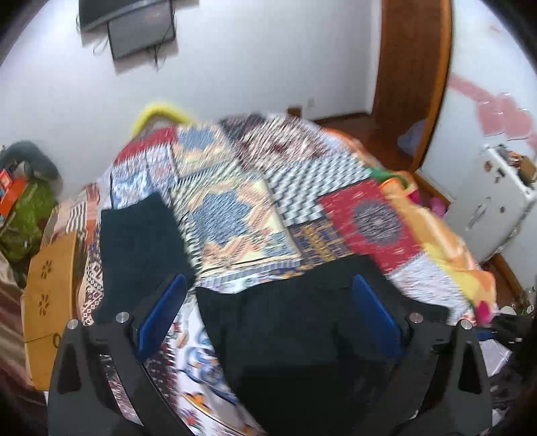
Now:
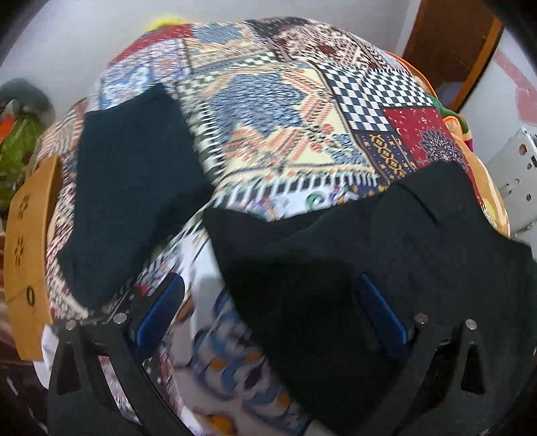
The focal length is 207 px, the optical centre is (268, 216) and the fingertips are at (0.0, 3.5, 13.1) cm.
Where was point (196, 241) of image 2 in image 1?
[189, 306]
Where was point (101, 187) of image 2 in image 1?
[122, 269]
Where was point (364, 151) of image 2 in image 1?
[294, 241]
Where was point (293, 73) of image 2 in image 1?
[245, 188]
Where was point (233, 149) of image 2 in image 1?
[205, 255]
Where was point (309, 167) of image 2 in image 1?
[248, 263]
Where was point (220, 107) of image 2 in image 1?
[197, 221]
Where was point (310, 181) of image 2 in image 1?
[247, 272]
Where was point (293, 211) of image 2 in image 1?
[237, 289]
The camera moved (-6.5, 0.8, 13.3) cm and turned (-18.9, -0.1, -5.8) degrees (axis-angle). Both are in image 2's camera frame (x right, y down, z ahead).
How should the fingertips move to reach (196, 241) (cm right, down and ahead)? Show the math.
Match in image 1: (189, 306)
Lens distortion: too large to triangulate
Depth by eye: about 13.7 cm
Right of the camera: about -5.0 cm
Down from the camera: about 1.8 cm
Offset = (right, down, depth) - fingertips = (-5.0, 1.8, 13.7) - (0.0, 3.5, 13.1) = (-5.0, -1.7, 0.6) cm
Would the fingertips close on that exact spot? maybe
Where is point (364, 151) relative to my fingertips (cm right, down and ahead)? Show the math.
Match in image 1: (294, 241)
Lens distortion: too large to triangulate
Depth by eye: about 21.6 cm
Right of the camera: about 11.3 cm
Down from the camera: about -7.7 cm
Offset = (right, down, depth) - fingertips = (11.3, -7.7, 21.6) - (0.0, 3.5, 13.1) = (11.3, -11.2, 8.5) cm
Would the fingertips close on that exact spot? no
